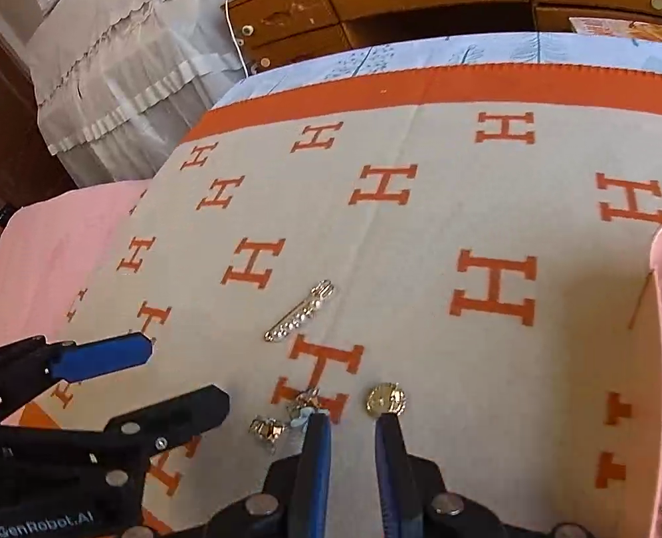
**Question:** what is distance of the stud at pixel (385, 398) to the camera
Give it in inches. Format: JSON
**Answer:** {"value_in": 7.6}

**Question:** Can you see whether the spot at (435, 124) or the tray at pixel (652, 380) is farther from the camera? Format: JSON
**Answer:** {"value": "spot at (435, 124)"}

**Question:** Say the depth of the spot at (208, 42). Give it in inches. Format: JSON
**Answer:** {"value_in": 44.9}

**Question:** Camera-to-spot at (183, 312) range in inches? Format: JSON
**Answer:** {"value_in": 11.8}

**Question:** Find the depth of the spot at (502, 253). Give it in inches. Format: JSON
**Answer:** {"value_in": 8.6}

**Question:** How much extra depth does the spot at (295, 313) have over the spot at (613, 402) in inches? Format: JSON
**Answer:** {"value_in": 4.2}

